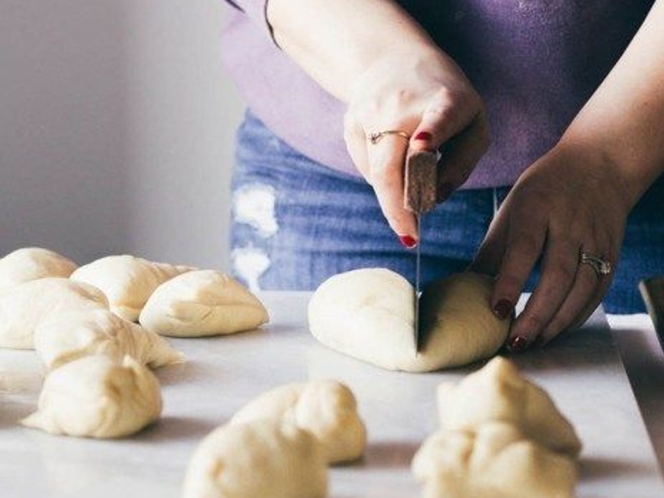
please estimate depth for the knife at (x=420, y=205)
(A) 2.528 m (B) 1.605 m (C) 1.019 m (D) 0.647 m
C
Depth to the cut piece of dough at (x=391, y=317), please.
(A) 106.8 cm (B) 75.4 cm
A
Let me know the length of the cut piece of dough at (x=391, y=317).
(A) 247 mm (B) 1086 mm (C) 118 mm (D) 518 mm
C
